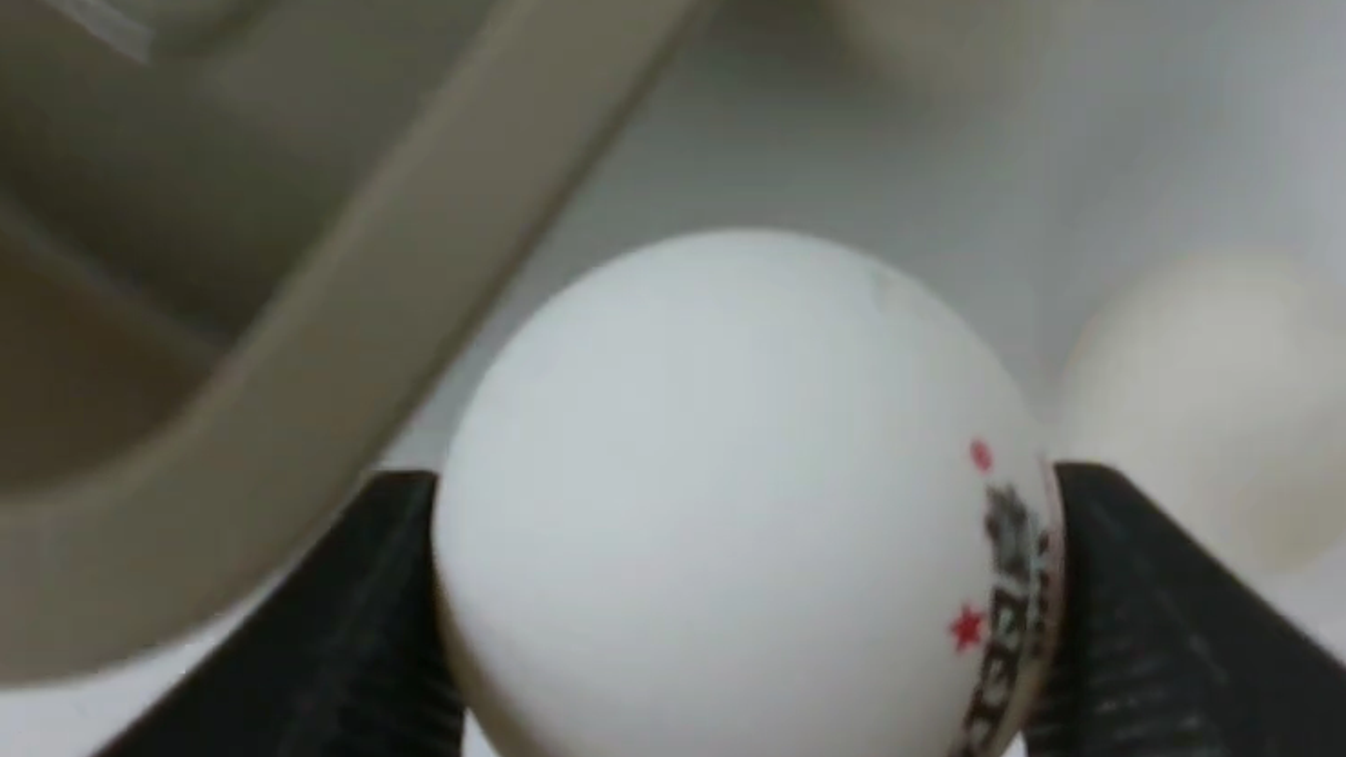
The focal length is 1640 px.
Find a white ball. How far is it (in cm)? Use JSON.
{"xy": [751, 541], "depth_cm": 8.8}
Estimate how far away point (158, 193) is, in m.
0.218
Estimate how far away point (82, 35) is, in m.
0.222
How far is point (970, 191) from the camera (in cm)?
23.9
